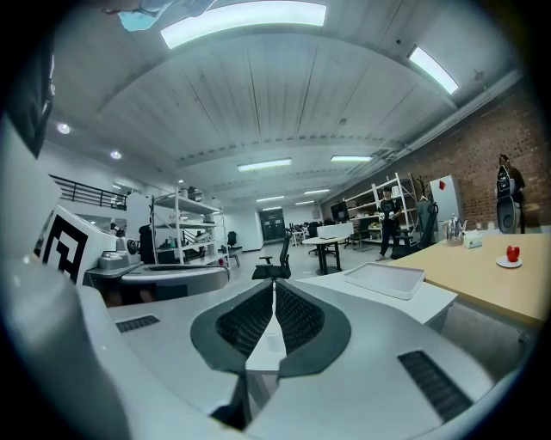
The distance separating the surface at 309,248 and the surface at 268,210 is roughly 2.82 m.
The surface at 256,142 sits 2.41 m from the camera.
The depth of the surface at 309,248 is 5.46 m.
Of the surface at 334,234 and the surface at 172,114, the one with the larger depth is the surface at 334,234.
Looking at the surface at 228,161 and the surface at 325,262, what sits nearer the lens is the surface at 325,262.
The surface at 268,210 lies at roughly 6.68 m from the camera.
